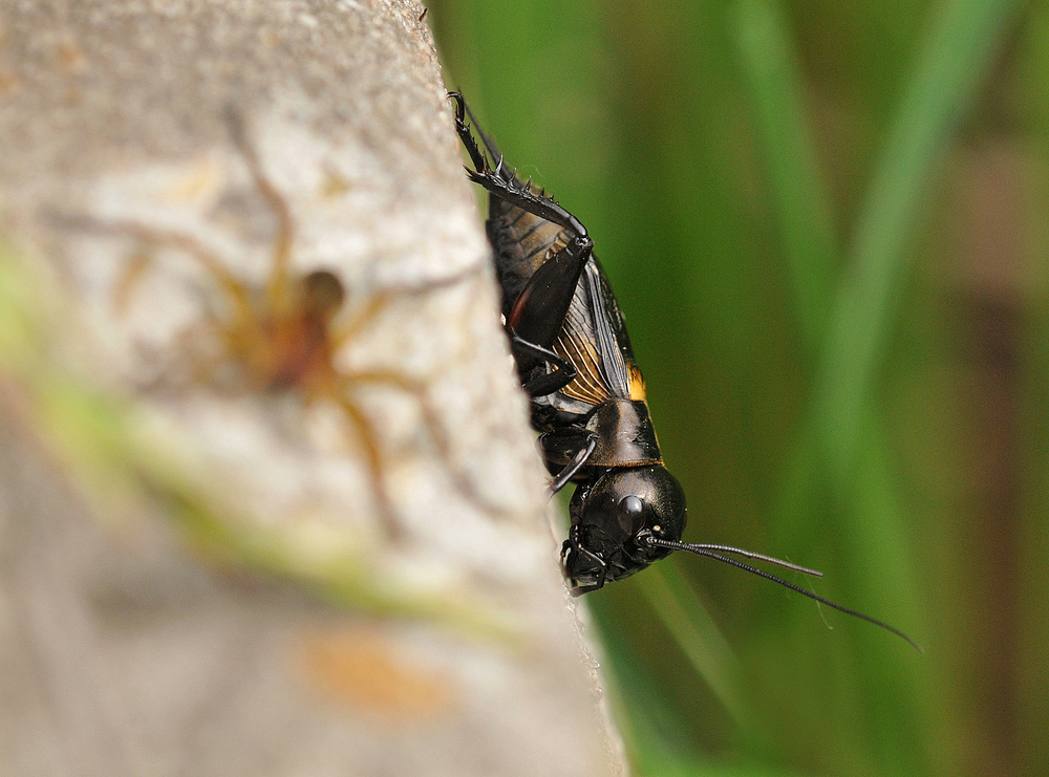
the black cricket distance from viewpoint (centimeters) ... 5
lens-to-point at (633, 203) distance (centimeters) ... 7
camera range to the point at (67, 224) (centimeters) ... 3
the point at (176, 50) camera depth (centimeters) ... 3
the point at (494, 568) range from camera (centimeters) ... 3
